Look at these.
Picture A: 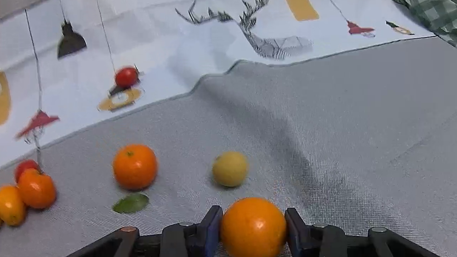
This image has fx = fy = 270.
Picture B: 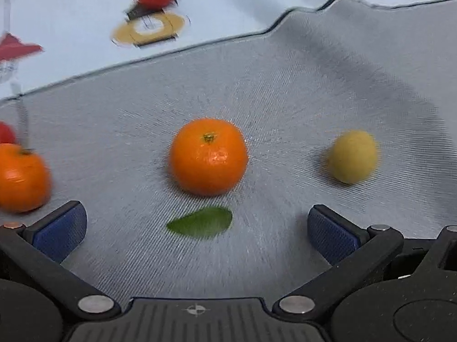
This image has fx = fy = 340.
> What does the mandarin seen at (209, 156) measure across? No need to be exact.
~4 cm
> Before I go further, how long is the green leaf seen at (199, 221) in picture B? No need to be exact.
~3 cm
